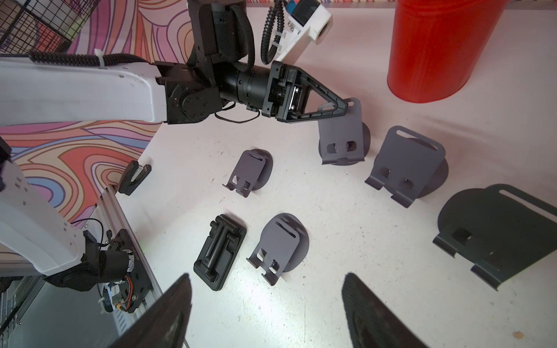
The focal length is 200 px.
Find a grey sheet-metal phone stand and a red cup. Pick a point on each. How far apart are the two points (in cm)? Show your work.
Grey sheet-metal phone stand: at (410, 167), depth ~ 23.1 cm
Red cup: at (441, 30), depth ~ 21.3 cm
Offset in the image plane ~ 14.0 cm
Depth offset = 23.1 - 21.3 = 1.8 cm
Total distance = sqrt(offset in the image plane**2 + depth offset**2) = sqrt(14.0**2 + 1.8**2) = 14.1 cm
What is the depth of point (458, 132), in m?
0.273
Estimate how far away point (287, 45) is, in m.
0.269
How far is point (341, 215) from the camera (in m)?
0.305
